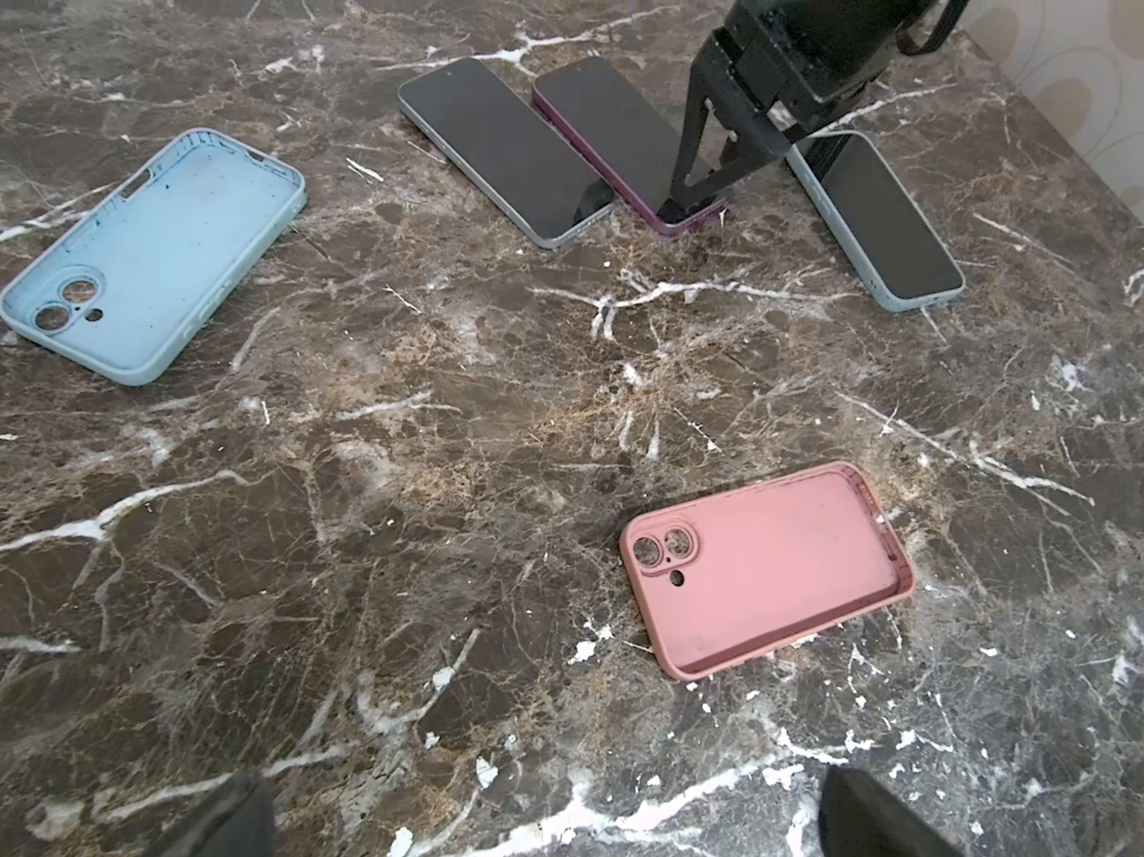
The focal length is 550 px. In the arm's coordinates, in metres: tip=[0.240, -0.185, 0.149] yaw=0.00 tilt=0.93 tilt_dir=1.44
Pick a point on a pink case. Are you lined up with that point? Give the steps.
Pink case: at (769, 572)
Going straight down, the gripper lands at: (478, 796)
Error right in the picture ≈ 0.142 m
Error up in the picture ≈ 0.093 m
Picture right, in the arm's axes = (cos(yaw), sin(yaw)) = (cos(0.00), sin(0.00)) = (1.000, 0.000)
Picture up, in the arm's axes = (-sin(yaw), cos(yaw)) = (0.000, 1.000)
Move = error right × picture right + error up × picture up = 0.142 × (1.000, 0.000) + 0.093 × (0.000, 1.000) = (0.142, 0.093) m
Target = tip + move = (0.240, -0.185) + (0.142, 0.093) = (0.382, -0.092) m
Distance to move = √(0.142² + 0.093²) = 0.170 m
Lined up (within 0.02 m)? 0.170 ≥ 0.02, so no
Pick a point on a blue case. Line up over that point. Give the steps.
Blue case: at (154, 257)
Going straight down, the gripper lands at: (478, 796)
Error right in the picture ≈ -0.178 m
Error up in the picture ≈ 0.231 m
Picture right, in the arm's axes = (cos(yaw), sin(yaw)) = (cos(0.00), sin(0.00)) = (1.000, 0.000)
Picture up, in the arm's axes = (-sin(yaw), cos(yaw)) = (0.000, 1.000)
Move = error right × picture right + error up × picture up = -0.178 × (1.000, 0.000) + 0.231 × (0.000, 1.000) = (-0.178, 0.231) m
Target = tip + move = (0.240, -0.185) + (-0.178, 0.231) = (0.062, 0.046) m
Distance to move = √((-0.178)² + 0.231²) = 0.292 m
Lined up before moving (within 0.02 m)? 0.292 ≥ 0.02, so no
